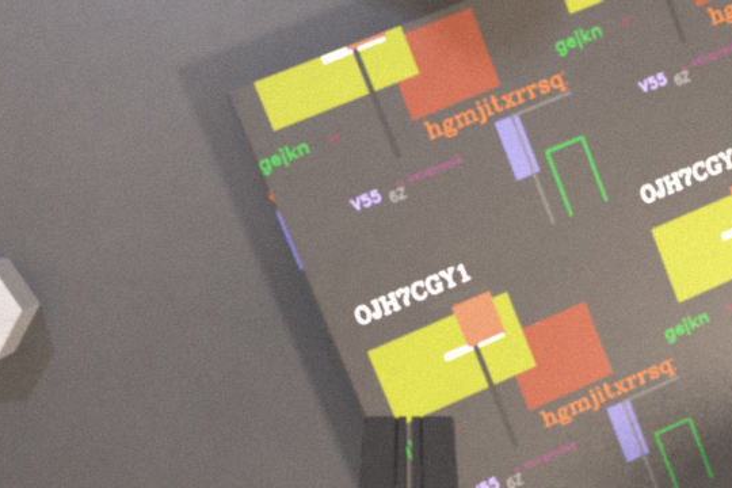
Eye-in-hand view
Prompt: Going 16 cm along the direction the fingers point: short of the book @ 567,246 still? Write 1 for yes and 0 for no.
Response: 0

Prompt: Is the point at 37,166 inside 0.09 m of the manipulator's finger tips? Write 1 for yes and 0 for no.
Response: 0

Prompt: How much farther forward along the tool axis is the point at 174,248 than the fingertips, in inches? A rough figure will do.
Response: 4

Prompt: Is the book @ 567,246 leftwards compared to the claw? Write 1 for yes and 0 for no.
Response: 0

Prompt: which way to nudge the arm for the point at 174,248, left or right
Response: left

